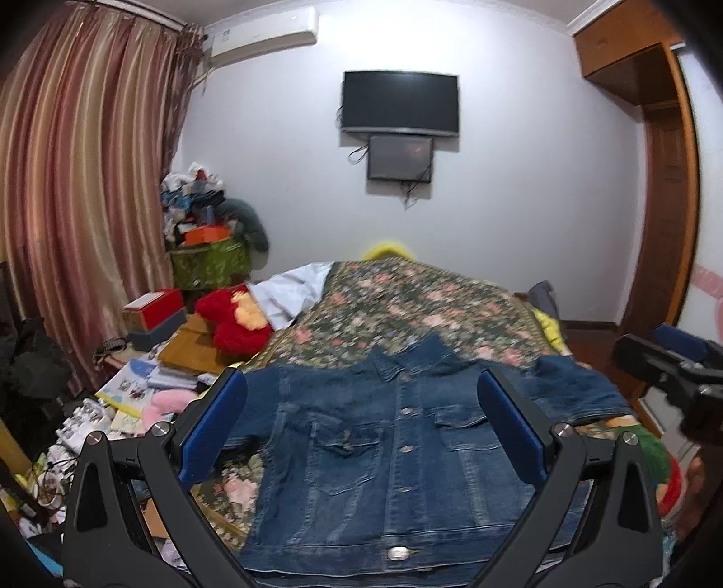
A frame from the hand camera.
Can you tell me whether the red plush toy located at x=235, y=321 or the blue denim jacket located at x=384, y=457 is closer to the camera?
The blue denim jacket.

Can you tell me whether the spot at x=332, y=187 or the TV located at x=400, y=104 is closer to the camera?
The TV located at x=400, y=104.

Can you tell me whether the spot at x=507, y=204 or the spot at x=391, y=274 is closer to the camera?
The spot at x=391, y=274.

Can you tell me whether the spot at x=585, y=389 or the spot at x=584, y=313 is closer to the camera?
The spot at x=585, y=389.

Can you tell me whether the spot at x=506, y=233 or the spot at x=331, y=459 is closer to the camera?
The spot at x=331, y=459.

